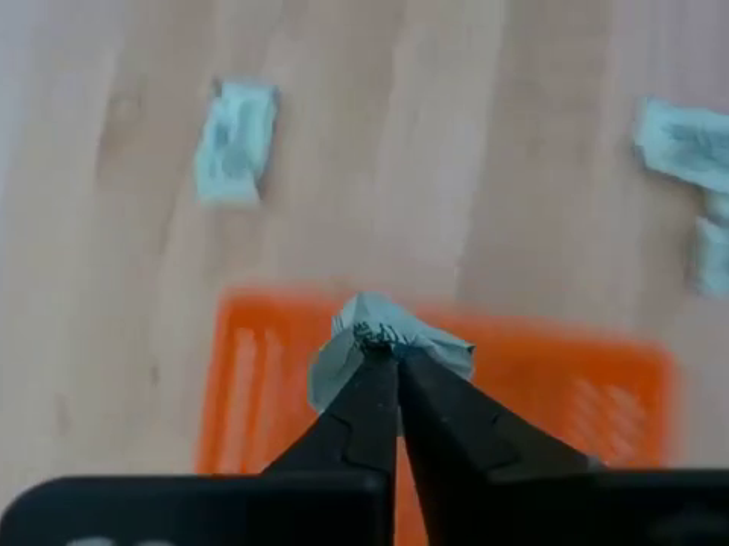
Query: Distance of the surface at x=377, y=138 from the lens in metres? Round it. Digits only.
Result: 0.23
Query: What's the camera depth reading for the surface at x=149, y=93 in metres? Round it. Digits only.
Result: 0.24
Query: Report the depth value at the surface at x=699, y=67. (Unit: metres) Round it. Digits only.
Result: 0.22
